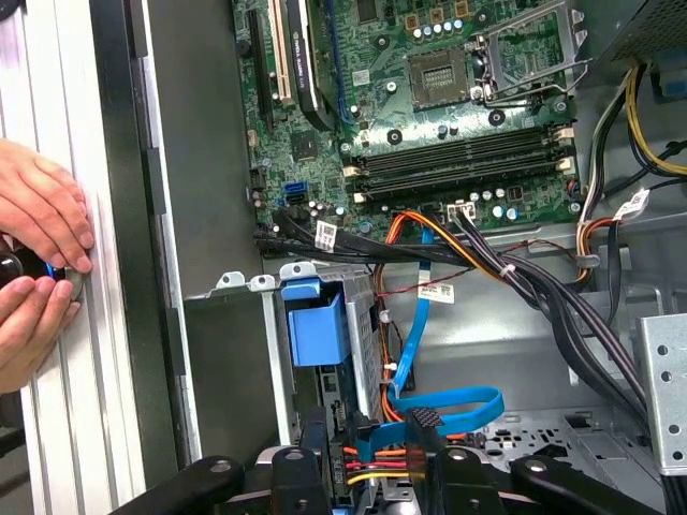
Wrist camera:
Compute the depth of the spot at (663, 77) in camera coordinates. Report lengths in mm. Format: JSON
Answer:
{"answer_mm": 294}
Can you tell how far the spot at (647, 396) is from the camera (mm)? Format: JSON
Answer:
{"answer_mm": 165}
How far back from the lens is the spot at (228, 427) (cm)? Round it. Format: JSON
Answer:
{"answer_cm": 26}
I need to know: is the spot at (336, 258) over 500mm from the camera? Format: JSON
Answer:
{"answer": false}
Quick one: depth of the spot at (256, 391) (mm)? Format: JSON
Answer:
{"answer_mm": 311}
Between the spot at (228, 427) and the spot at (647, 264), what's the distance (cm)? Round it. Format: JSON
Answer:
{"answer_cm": 25}
